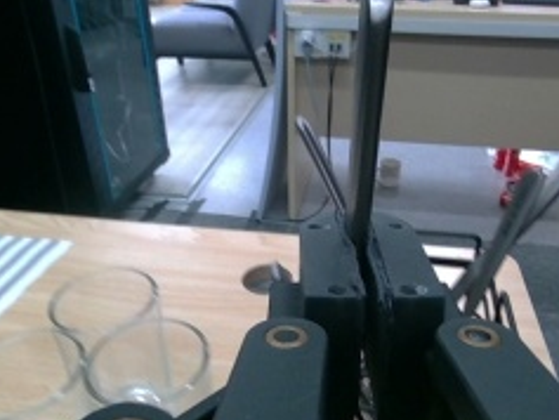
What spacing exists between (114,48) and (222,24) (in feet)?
5.071

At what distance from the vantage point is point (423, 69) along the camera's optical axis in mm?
1548

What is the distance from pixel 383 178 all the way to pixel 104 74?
1.128 meters

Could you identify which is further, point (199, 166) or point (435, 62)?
point (199, 166)

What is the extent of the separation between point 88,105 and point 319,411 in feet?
5.481

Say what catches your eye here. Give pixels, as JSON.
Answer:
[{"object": "utensil", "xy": [371, 83]}]

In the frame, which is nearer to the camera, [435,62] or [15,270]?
[15,270]

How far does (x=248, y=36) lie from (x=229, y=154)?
47.27 inches

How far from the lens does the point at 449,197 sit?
2.027 meters

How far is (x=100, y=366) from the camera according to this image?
27.2 centimetres

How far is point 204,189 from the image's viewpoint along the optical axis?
2137mm

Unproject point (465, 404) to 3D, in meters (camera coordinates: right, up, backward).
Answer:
(0.023, -0.024, -0.060)

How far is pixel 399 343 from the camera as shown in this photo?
0.076 metres

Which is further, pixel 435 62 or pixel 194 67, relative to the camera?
pixel 194 67

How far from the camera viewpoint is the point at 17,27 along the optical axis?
4.467 feet

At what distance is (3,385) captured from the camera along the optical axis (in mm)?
282

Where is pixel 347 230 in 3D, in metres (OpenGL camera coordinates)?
(0.013, -0.004, -0.098)

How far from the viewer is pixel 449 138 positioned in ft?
5.406
